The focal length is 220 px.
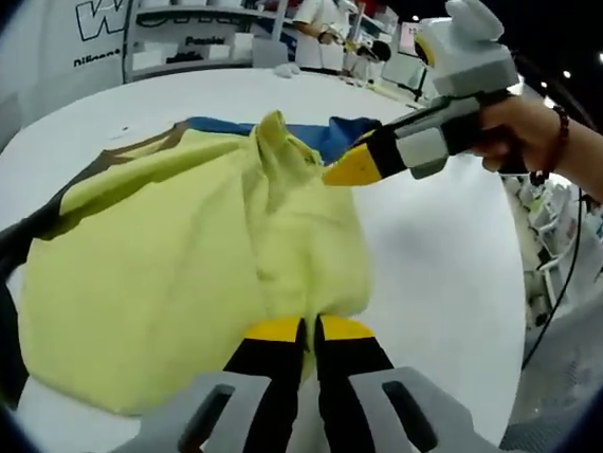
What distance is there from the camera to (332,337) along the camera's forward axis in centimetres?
8.9

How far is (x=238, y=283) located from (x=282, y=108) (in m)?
0.391

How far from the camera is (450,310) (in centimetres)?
14.6

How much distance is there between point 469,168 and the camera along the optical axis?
45.3 cm

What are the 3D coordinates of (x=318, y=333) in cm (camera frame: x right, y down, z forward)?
(0.8, 5.0, 9.7)

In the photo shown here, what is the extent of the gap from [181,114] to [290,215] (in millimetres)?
301

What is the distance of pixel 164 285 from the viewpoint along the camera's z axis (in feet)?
0.375

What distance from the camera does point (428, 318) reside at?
5.48 inches

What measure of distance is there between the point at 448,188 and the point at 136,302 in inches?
16.31

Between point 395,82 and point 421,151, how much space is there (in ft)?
6.788

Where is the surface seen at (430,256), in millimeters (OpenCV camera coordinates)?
(122, 30, 187)

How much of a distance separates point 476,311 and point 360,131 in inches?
11.75

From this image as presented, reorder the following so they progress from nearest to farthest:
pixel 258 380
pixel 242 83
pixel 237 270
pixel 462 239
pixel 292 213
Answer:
pixel 258 380
pixel 237 270
pixel 292 213
pixel 462 239
pixel 242 83

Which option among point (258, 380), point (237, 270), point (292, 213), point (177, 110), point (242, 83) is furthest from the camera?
point (242, 83)

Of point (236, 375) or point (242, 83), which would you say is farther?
point (242, 83)

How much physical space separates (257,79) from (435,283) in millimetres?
767

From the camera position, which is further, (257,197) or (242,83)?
(242,83)

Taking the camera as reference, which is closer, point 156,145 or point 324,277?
point 324,277

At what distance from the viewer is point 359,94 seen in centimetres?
79.6

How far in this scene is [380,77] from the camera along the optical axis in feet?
5.061

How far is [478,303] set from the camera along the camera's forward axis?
155 mm

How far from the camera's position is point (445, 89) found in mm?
118

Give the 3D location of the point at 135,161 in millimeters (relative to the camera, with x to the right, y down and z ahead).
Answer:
(-159, -61, 165)
